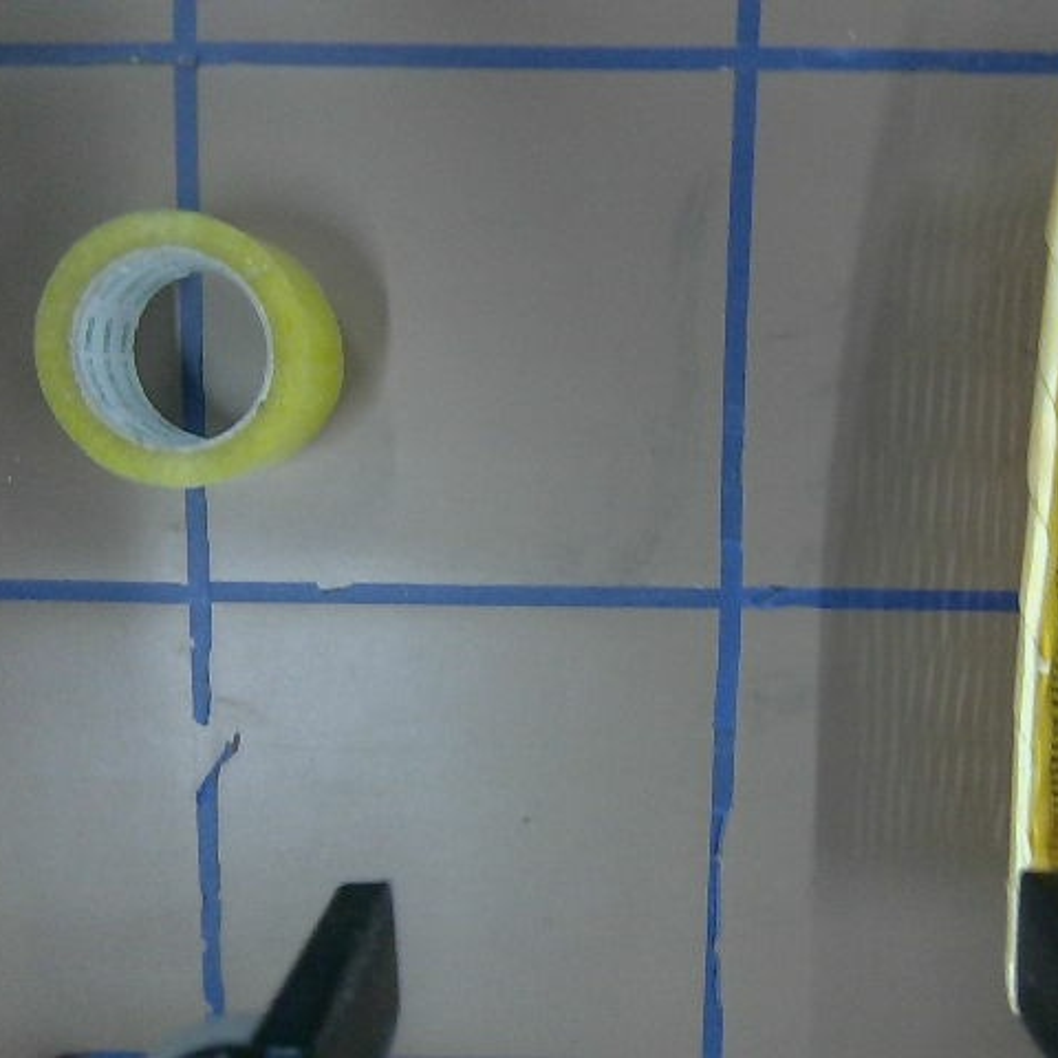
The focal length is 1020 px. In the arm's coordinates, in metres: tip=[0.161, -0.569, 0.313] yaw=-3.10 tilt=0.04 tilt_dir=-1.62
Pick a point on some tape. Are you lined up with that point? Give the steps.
Tape: pixel (126, 258)
Where the gripper would land: (654, 614)
Error right in the image ≈ -0.206 m
Error up in the image ≈ 0.155 m
Image right, in the arm's axes = (cos(yaw), sin(yaw)) = (cos(-3.10), sin(-3.10)) = (-0.999, -0.042)
Image up, in the arm's axes = (-sin(yaw), cos(yaw)) = (0.042, -0.999)
Move = error right · image right + error up · image up = -0.206 · (-0.999, -0.042) + 0.155 · (0.042, -0.999) = (0.212, -0.146) m
Target = tip + move = (0.161, -0.569) + (0.212, -0.146) = (0.373, -0.715) m
Distance to move = √(0.212² + (-0.146)²) = 0.257 m
Lined up (within 0.02 m)? 0.257 ≥ 0.02, so no
